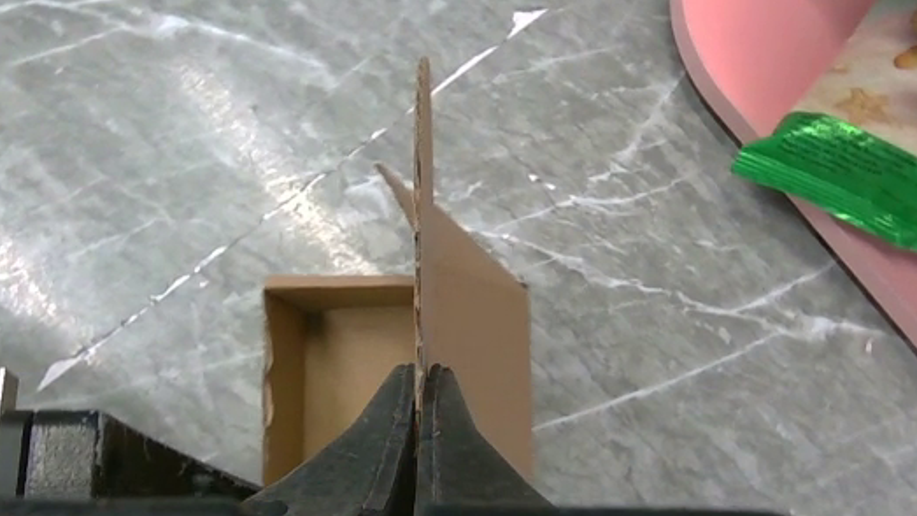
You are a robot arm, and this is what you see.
Prompt: which direction should the gripper slide sideways so it gets closer to the box at pixel (395,318)?
Response: left

Prompt: Taking the box at pixel (395,318) as the fixed target, in which direction, right or left, must the green packet at pixel (886,144) travel within the frame?
Response: left

Prompt: With the box at pixel (395,318) as the fixed target, is the green packet at pixel (886,144) moved down or up in the image?
Response: down

